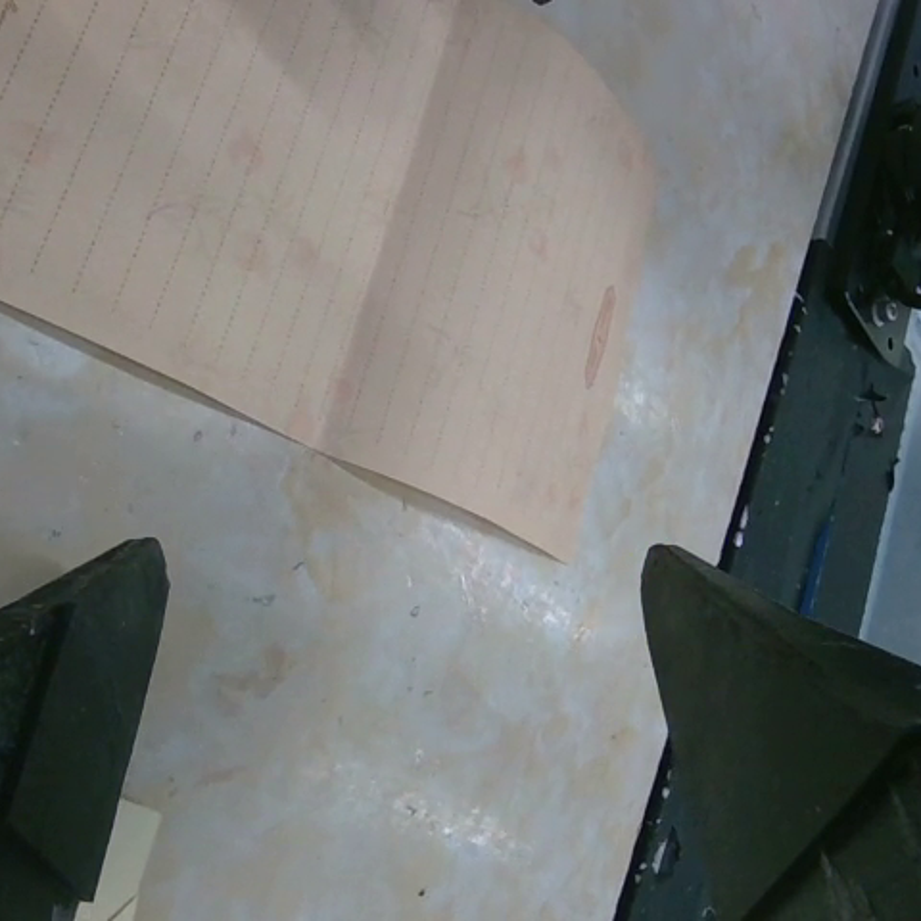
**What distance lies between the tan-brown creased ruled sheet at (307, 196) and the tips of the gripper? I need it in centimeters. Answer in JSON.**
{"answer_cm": 9.7}

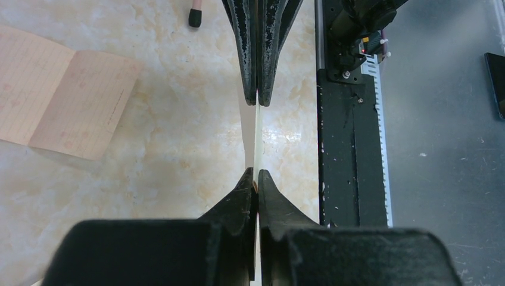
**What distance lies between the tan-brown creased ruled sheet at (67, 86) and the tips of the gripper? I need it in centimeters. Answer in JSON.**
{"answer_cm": 31.2}

